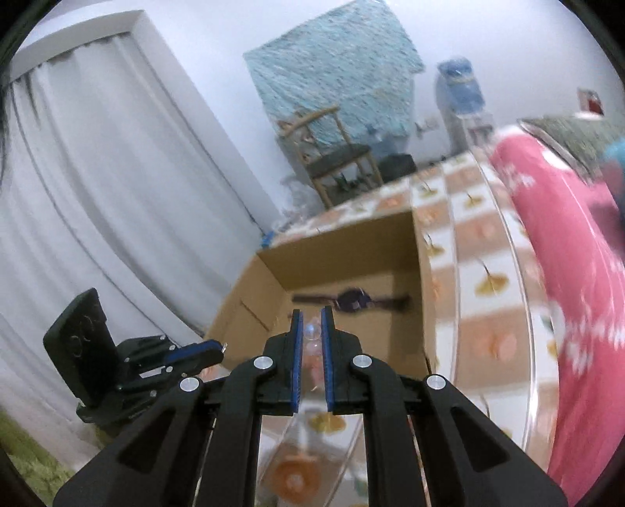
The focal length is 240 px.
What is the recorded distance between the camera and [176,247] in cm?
130.9

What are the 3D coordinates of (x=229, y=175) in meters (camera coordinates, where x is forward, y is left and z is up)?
(1.678, 0.605, 0.627)

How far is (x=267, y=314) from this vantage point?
432 mm

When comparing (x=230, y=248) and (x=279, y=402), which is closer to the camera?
(x=279, y=402)

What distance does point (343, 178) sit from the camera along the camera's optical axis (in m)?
1.85

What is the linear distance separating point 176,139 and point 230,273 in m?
1.04

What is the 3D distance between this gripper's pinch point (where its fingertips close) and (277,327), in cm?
31.4

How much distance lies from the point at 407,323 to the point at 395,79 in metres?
1.73

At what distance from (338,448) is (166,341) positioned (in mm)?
220

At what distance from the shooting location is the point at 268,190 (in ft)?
5.66

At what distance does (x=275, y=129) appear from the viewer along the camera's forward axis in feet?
6.00

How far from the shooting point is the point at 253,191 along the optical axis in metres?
1.73

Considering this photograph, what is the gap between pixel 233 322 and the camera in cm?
36.1

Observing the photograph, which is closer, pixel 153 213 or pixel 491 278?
pixel 491 278

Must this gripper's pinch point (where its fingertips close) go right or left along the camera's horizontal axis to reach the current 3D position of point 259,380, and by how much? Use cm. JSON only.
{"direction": "left", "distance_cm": 1.7}

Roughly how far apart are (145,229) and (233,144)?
0.82 metres

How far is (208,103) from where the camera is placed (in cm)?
128.6

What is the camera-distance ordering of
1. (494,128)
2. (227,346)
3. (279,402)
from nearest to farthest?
(279,402) < (227,346) < (494,128)

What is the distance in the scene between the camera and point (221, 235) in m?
1.60

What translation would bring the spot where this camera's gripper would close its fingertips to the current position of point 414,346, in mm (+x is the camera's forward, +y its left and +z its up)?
(133, -127, -73)

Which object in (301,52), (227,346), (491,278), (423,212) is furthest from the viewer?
(301,52)

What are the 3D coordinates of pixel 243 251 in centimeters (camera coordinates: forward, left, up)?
(174.7, 49.3, 5.0)

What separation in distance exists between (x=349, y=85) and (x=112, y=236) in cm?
183.7

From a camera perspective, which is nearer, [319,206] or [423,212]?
[423,212]

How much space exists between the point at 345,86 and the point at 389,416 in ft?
6.31

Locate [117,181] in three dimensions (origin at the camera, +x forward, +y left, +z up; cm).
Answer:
(100.3, 110.7, 44.1)

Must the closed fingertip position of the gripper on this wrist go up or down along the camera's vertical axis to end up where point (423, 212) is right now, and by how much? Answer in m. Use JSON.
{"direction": "up", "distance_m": 0.131}
